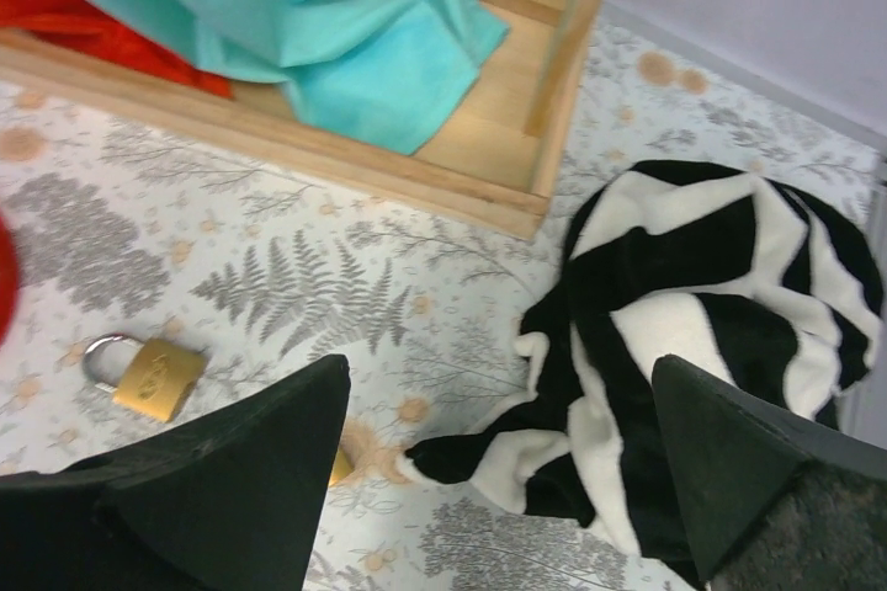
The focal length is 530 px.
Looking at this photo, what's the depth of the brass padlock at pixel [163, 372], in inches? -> Roughly 14.0 in from the viewpoint.
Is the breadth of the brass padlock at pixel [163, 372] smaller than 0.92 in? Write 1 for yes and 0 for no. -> 0
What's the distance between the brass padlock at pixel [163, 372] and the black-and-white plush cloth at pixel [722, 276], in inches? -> Around 15.7 in.
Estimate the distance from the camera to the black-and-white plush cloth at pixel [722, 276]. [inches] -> It's 15.5 in away.
